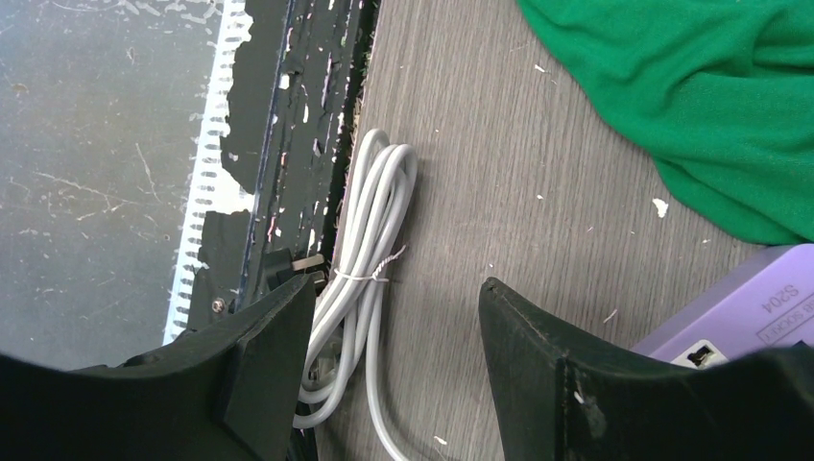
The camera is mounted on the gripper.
**Question:** Would it be accurate to say the purple power strip seen at (750, 314) is farther from the camera than the white strip seen at (219, 196)?
A: yes
B: no
**Answer:** B

**Question:** To separate the purple power strip seen at (750, 314) from the white strip seen at (219, 196) by inserting the gripper between them, on which side of the purple power strip seen at (750, 314) does it enter in the image, right or left?
A: right
B: left
**Answer:** B

**Question:** For an observer opposite the camera and looking at it, does the white strip seen at (219, 196) appear to the left of the purple power strip seen at (750, 314)?
A: yes
B: no
**Answer:** B

**Question:** Suppose scene points in front of the lens get negative z values. Which object's z is the minimum of the two, the white strip seen at (219, 196) or the purple power strip seen at (750, 314)?
A: the white strip
B: the purple power strip
**Answer:** A

